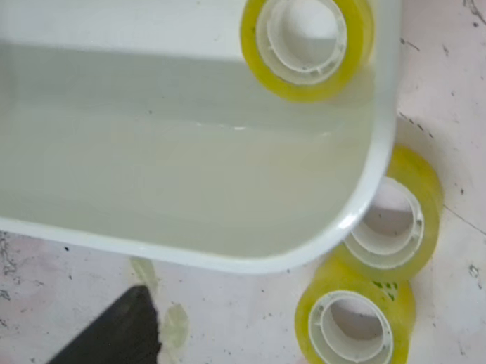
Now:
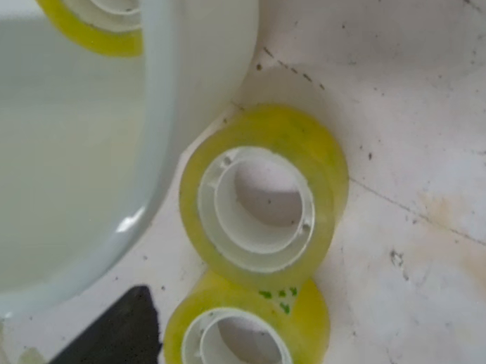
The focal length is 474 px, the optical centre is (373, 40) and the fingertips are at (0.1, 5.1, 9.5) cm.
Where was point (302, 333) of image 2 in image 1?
[402, 317]
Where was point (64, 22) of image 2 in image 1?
[260, 72]
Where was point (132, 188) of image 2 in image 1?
[351, 204]
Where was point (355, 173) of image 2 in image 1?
[449, 203]
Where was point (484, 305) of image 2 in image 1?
out of view
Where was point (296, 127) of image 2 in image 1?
[412, 163]
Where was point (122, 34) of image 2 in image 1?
[300, 86]
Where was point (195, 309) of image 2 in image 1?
[322, 289]
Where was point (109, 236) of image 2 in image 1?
[329, 230]
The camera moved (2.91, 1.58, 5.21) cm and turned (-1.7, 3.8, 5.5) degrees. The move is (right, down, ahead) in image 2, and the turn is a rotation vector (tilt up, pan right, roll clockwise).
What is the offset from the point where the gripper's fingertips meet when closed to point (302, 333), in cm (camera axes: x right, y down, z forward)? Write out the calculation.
Same point in image 1: (402, 317)
Lens distortion: small
With the camera's turn undone = (402, 317) rotated by (1.7, -3.8, -5.5) degrees = (396, 295)
Parallax in x = 396 − 302 = 94 px
Pixels from centre = 396 − 373 = 23 px
Depth = (focal length × move right − pixels from centre × move ahead) / parallax = (474 × 2.91 − 23 × 5.21) / 94 = (1379.34 − 119.83) / 94 = 1259.51 / 94 = 13.4 cm
Right of the camera ≈ -2.0 cm
Down from the camera ≈ 7.7 cm
Offset = (right, down, depth) − fingertips = (-2.0, 7.7, 13.4) − (0.1, 5.1, 9.5) = (-2.1, 2.6, 3.9) cm
If I closed now, would that point be between the fingertips? no
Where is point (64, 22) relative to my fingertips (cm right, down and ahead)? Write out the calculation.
Same point in image 1: (260, 72)
Lens distortion: small
With the camera's turn undone = (260, 72) rotated by (1.7, -3.8, -5.5) degrees = (229, 71)
Parallax in x = 229 − 64 = 165 px
Pixels from centre = 229 − 373 = -144 px
Depth = (focal length × move right − pixels from centre × move ahead) / parallax = (474 × 2.91 − (-144) × 5.21) / 165 = (1379.34 − (-750.24)) / 165 = 2129.58 / 165 = 12.9 cm
Right of the camera = (x − centre x) × depth / focal length = (64 − 373) × 12.9 / 474 = -8.4 cm
Down from the camera = (y − centre y) × depth / focal length = (22 − 40) × 12.9 / 474 = -0.5 cm
Offset = (right, down, depth) − fingertips = (-8.4, -0.5, 12.9) − (0.1, 5.1, 9.5) = (-8.5, -5.6, 3.4) cm
If I closed now, would that point be between the fingertips? no
